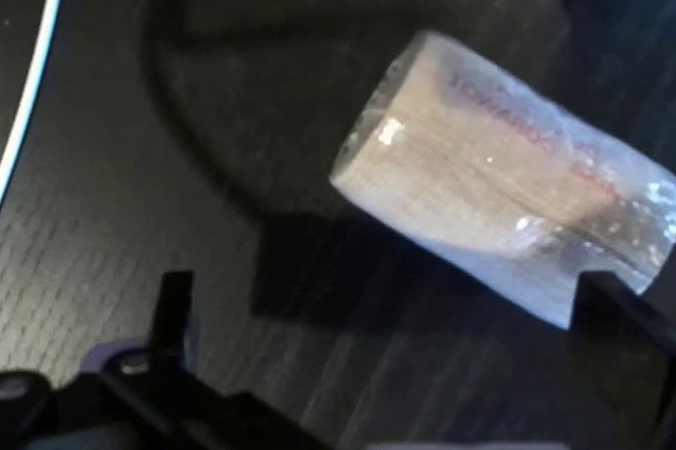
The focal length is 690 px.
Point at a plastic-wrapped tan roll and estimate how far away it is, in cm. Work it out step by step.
Location: (505, 186)
Opposite edges: (464, 268), (561, 109)
Apparent span = sqrt((561 - 464)^2 + (268 - 109)^2) = 186 px
Real span: about 4.7 cm
Depth = focal length * real span / apparent span = 690 * 4.7 / 186 = 17.4 cm
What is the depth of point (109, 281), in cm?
20.9
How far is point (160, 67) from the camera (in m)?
0.21
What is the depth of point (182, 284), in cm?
14.8
